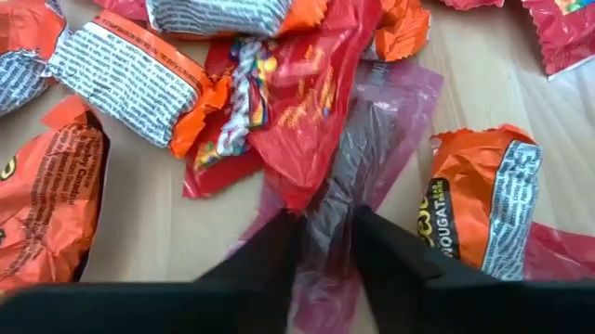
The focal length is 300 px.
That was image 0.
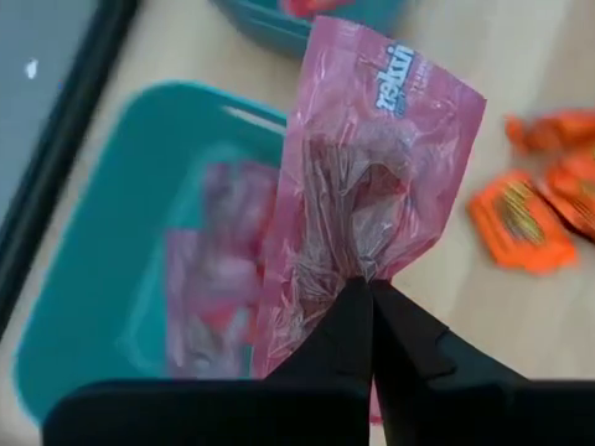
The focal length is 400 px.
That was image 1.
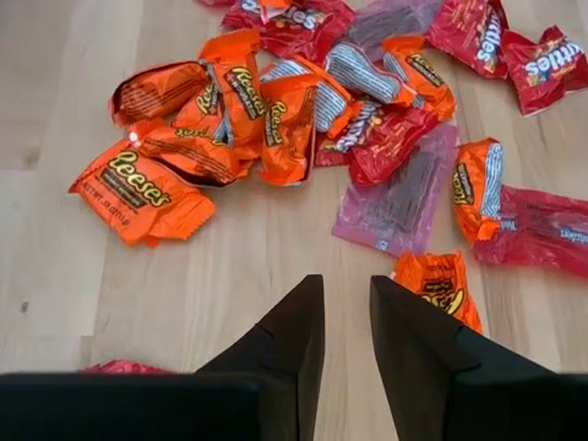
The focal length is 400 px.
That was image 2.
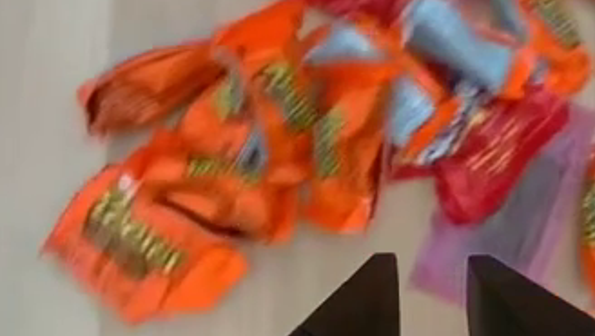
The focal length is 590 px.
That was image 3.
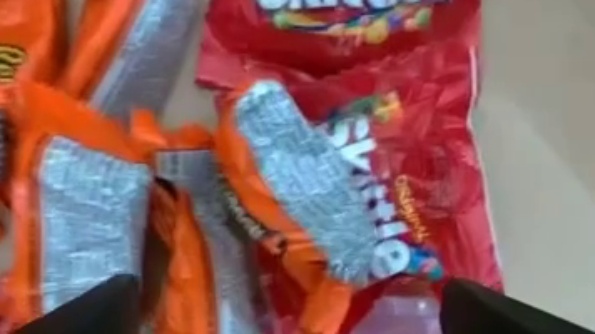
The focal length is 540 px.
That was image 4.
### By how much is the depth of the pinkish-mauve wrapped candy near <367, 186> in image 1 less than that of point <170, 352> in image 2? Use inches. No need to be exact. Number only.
4

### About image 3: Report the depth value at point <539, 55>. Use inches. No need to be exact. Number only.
10

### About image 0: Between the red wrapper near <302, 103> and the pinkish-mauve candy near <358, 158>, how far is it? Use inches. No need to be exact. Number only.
1

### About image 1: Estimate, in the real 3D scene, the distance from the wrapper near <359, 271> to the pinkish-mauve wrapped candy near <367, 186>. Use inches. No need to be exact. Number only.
1

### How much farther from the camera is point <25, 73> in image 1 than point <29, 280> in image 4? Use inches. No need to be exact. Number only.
8

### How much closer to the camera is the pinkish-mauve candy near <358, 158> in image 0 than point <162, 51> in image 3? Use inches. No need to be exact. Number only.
6

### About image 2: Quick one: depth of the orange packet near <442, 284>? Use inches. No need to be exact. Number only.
9

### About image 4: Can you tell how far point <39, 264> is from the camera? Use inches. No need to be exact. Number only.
5

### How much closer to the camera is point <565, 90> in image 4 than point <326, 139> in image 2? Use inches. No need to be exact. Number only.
4

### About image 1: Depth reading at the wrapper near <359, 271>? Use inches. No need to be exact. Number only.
4

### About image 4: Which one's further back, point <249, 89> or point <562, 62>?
point <562, 62>

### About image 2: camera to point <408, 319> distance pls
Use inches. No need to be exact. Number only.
3

